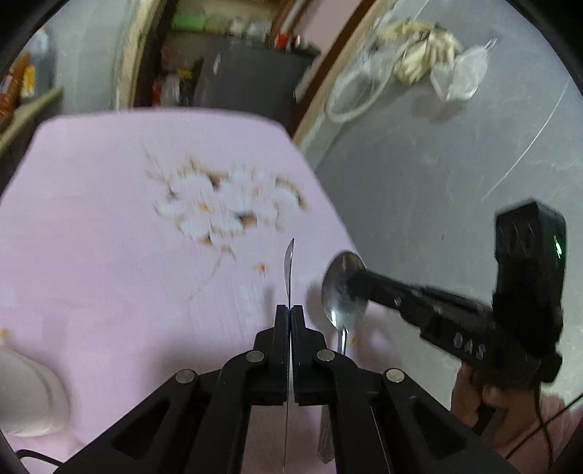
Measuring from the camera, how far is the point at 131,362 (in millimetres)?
115

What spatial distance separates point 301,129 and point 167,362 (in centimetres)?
94.0

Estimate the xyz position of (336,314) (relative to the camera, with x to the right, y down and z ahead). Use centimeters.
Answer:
(3.6, 4.4, 15.8)

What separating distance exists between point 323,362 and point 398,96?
2.758 ft

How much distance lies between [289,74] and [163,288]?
117.5cm

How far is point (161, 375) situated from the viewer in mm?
120

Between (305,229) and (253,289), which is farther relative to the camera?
(305,229)

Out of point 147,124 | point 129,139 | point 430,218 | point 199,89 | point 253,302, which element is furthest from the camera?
point 199,89

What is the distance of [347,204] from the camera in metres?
0.85

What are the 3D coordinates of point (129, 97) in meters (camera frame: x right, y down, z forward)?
(-0.495, -0.491, 0.433)

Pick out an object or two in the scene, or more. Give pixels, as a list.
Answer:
- pink cloth (90, 236)
- spoon (289, 269)

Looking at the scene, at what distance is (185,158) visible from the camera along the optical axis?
253mm

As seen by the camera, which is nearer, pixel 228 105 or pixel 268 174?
pixel 268 174

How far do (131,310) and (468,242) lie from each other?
2.275ft

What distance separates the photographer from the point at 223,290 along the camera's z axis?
17.8cm

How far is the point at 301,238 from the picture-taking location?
0.25 meters

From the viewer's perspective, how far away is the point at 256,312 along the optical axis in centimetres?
17.8

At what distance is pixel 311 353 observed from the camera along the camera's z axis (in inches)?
3.28
